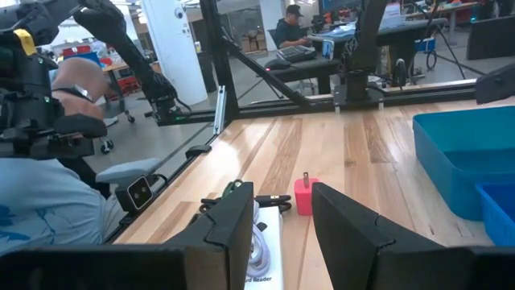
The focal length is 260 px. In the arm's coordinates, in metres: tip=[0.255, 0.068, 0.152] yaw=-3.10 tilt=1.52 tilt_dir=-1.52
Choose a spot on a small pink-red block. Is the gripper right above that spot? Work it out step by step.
Small pink-red block: pixel (303, 196)
Spot straight below the gripper: below the image
Gap right in the image ≈ 0.028 m
Gap up in the image ≈ 0.197 m
Image right, in the arm's axes = (cos(yaw), sin(yaw)) = (cos(-3.10), sin(-3.10)) = (-0.999, -0.042)
Image up, in the arm's axes = (-sin(yaw), cos(yaw)) = (0.042, -0.999)
Move = gap right · image right + gap up · image up = 0.028 · (-0.999, -0.042) + 0.197 · (0.042, -0.999) = (-0.020, -0.198) m
Target = tip + move = (0.255, 0.068) + (-0.020, -0.198) = (0.235, -0.130) m
Length of the move = √((-0.020)² + (-0.198)²) = 0.199 m
Lined up (within 0.02 m)? 0.199 ≥ 0.02, so no
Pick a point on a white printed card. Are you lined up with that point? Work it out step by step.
White printed card: pixel (274, 242)
Spot straight below the gripper: below the image
Gap right in the image ≈ -0.015 m
Gap up in the image ≈ 0.123 m
Image right, in the arm's axes = (cos(yaw), sin(yaw)) = (cos(-3.10), sin(-3.10)) = (-0.999, -0.042)
Image up, in the arm's axes = (-sin(yaw), cos(yaw)) = (0.042, -0.999)
Move = gap right · image right + gap up · image up = -0.015 · (-0.999, -0.042) + 0.123 · (0.042, -0.999) = (0.020, -0.122) m
Target = tip + move = (0.255, 0.068) + (0.020, -0.122) = (0.275, -0.054) m
Length of the move = √(0.020² + (-0.122)²) = 0.124 m
Lined up (within 0.02 m)? 0.124 ≥ 0.02, so no
